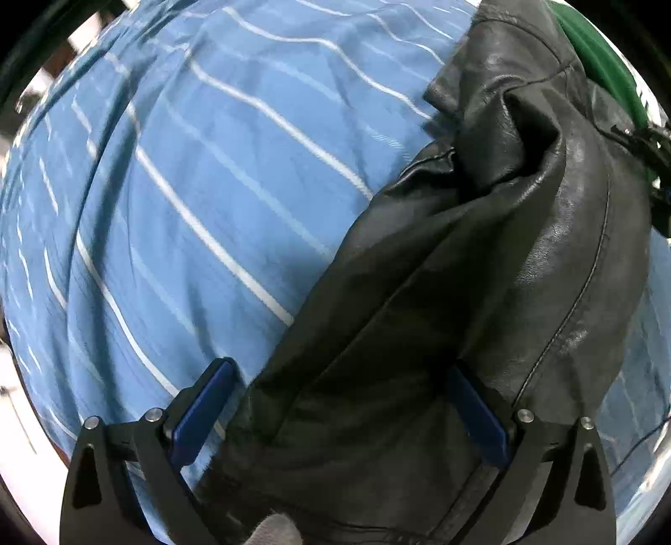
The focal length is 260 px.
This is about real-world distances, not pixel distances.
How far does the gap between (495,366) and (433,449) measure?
4.5 cm

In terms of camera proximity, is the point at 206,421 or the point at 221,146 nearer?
the point at 206,421

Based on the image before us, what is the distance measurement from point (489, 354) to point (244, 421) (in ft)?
0.353

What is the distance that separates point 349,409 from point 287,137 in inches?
5.15

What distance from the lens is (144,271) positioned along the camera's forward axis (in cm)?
10.6

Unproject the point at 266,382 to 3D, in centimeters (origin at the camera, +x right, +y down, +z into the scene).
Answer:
(-2.7, 3.7, 9.2)

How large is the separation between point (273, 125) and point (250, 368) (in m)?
0.123

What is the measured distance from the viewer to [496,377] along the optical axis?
0.093m

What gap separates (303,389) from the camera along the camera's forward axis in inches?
3.81

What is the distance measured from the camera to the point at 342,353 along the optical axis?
9.3cm

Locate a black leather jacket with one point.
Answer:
[482,259]

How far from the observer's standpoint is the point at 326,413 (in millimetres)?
95

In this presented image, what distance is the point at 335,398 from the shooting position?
0.317ft

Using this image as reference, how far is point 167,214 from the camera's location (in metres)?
0.108

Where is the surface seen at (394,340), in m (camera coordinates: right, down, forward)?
(0.022, 0.021, 0.093)

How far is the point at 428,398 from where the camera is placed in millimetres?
99

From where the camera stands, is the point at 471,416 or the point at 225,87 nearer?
the point at 471,416
